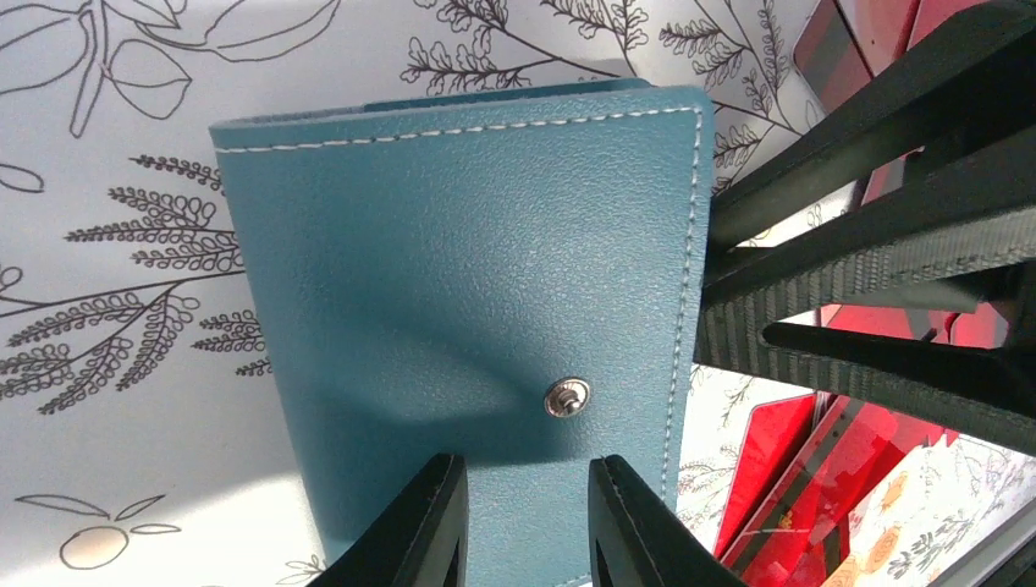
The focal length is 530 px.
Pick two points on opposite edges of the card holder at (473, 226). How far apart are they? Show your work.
True span ~ 7.1 cm
Opposite edges: (274, 365), (696, 321)
Span in pixels = sqrt((696 - 274)**2 + (365 - 321)**2) = 424 px
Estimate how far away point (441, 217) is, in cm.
7.4
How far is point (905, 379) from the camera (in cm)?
9.7
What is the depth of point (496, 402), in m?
0.09
